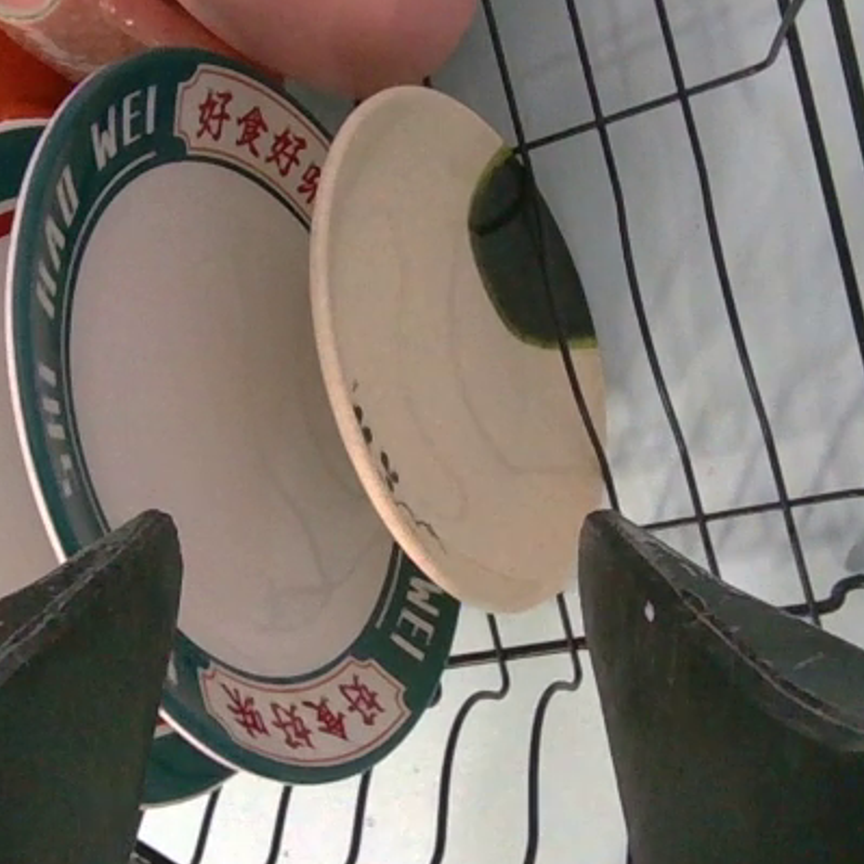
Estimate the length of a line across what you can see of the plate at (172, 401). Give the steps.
Real size ≈ 17.7 cm
Opposite edges: (110, 65), (311, 780)
Size in the image = √((311 - 110)² + (780 - 65)²) = 743 px
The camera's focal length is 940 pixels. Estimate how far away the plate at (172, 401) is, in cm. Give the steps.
Depth = focal length × real size / size in the image = 940 × 17.7 / 743 = 22.4 cm
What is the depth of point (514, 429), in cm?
28.8
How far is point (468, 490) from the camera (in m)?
0.253
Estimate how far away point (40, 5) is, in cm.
25.8
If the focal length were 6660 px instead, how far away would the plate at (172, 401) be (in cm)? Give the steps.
Depth = focal length × real size / size in the image = 6660 × 17.7 / 743 = 158.7 cm
